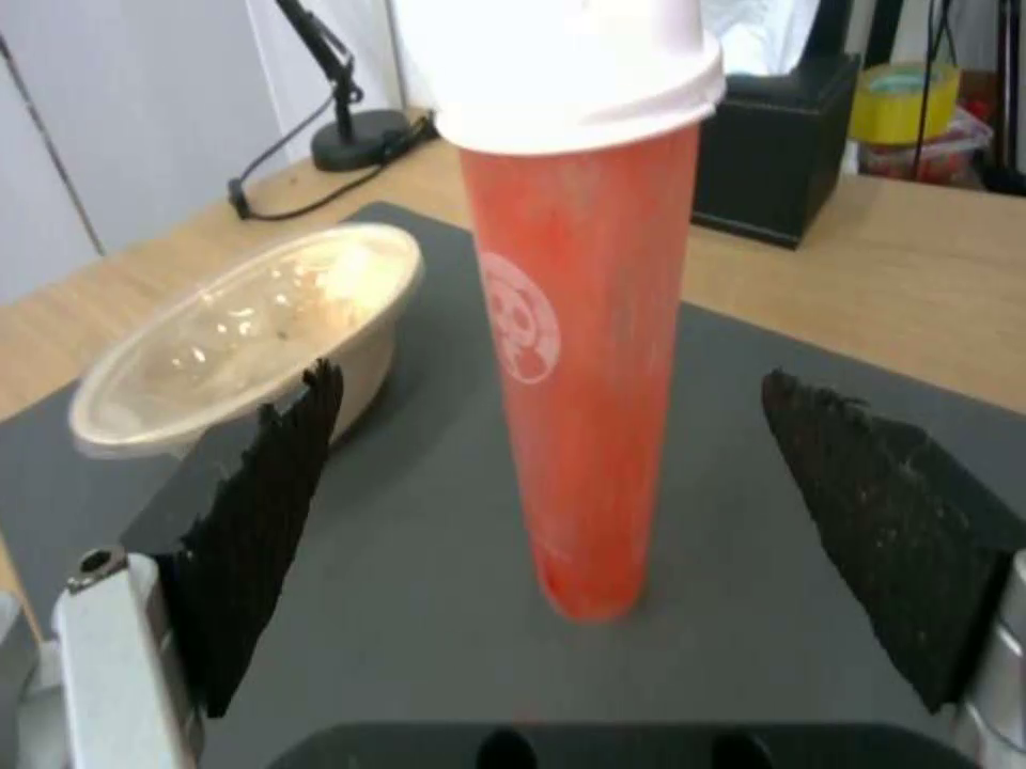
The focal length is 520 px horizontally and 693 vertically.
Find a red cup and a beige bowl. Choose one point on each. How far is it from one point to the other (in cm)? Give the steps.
Red cup: at (578, 363), depth ≈ 15.8 cm
Beige bowl: at (246, 331), depth ≈ 35.7 cm
Difference in the image plane ≈ 20.6 cm
Depth difference = 35.7 − 15.8 = 19.9 cm
Total distance = √(difference in the image plane² + depth difference²) = √(20.6² + 19.9²) = 28.6 cm
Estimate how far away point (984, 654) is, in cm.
7.5
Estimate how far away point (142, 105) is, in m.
0.925
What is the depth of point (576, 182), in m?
0.131
